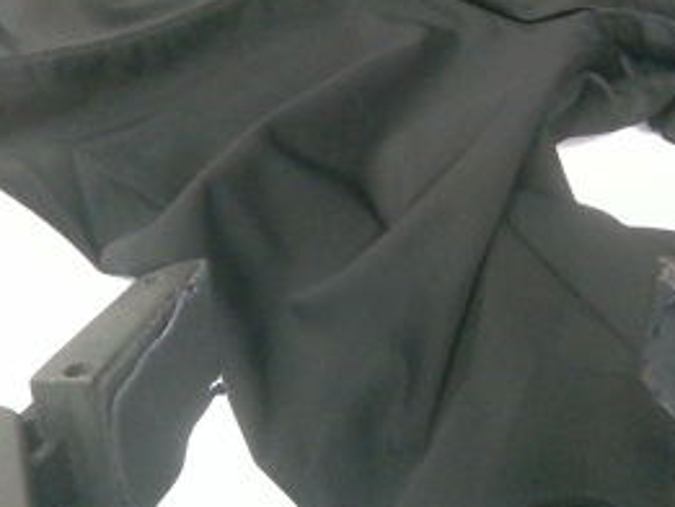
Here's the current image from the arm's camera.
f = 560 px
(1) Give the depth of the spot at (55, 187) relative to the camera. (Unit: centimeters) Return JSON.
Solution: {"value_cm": 19.2}
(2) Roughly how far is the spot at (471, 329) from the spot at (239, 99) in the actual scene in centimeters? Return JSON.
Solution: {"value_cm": 12.1}
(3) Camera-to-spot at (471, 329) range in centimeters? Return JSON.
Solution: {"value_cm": 15.4}
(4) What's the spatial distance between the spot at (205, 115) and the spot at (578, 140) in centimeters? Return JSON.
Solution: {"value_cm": 13.9}
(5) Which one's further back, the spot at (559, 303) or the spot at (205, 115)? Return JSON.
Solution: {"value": "spot at (205, 115)"}
